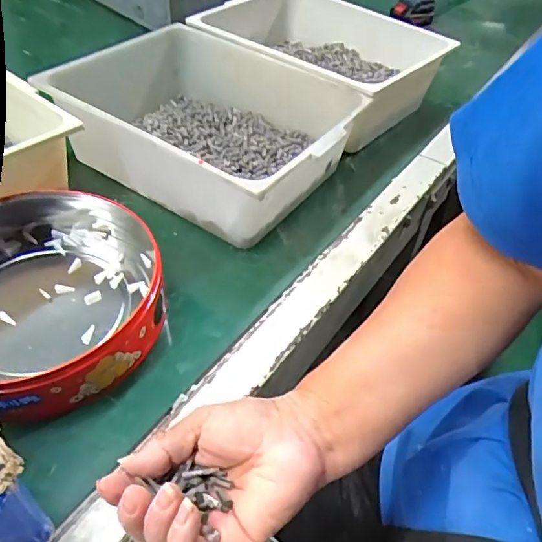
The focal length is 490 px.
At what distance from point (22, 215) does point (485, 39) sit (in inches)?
41.26

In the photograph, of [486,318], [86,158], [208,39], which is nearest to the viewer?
[486,318]

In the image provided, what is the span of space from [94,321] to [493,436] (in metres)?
0.384

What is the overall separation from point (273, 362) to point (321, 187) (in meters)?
0.313

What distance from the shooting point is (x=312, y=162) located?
0.570 m

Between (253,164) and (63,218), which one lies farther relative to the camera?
(253,164)

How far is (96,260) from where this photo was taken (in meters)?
0.568

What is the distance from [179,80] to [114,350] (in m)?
0.533

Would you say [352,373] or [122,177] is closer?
[352,373]

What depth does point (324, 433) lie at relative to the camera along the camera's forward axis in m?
0.266

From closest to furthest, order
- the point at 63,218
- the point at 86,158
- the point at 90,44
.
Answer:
the point at 63,218 < the point at 86,158 < the point at 90,44

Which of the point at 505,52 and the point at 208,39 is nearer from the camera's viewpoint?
the point at 208,39

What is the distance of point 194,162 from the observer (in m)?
0.522

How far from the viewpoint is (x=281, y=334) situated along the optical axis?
50.7cm

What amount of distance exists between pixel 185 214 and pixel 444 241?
1.245 feet

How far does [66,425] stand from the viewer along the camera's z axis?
43.2 centimetres

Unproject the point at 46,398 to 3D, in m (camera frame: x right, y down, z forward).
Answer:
(-0.190, 0.107, 0.414)

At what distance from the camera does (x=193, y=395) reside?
0.452 metres

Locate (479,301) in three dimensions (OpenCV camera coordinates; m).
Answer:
(0.127, 0.019, 0.299)

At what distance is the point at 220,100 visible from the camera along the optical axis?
801 millimetres

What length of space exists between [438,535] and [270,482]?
0.442 ft

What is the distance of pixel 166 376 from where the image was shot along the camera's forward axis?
18.62 inches

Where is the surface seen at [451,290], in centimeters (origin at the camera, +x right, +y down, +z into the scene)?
(11.0, 1.2, 30.0)
